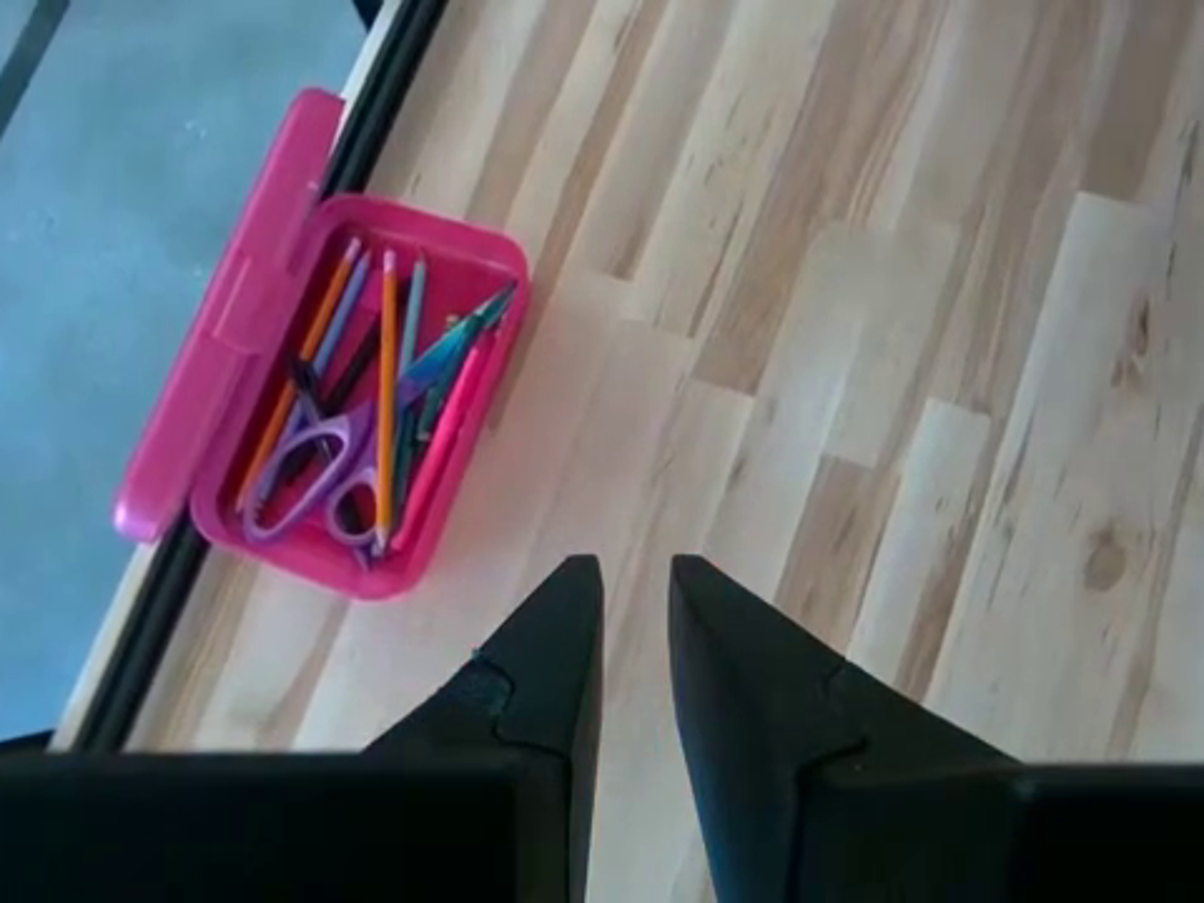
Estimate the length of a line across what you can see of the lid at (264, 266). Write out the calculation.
Real size: about 21.3 cm
Endpoints: (141, 539), (340, 98)
Size in pixels = sqrt((340 - 141)^2 + (539 - 98)^2) = 484 px
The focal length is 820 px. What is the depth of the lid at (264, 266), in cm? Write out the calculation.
Depth = focal length * real size / size in pixels = 820 * 21.3 / 484 = 36.1 cm
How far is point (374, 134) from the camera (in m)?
0.520
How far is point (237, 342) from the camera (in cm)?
33.8
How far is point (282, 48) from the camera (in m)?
1.562
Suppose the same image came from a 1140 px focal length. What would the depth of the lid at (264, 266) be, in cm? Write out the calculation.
Depth = focal length * real size / size in pixels = 1140 * 21.3 / 484 = 50.2 cm
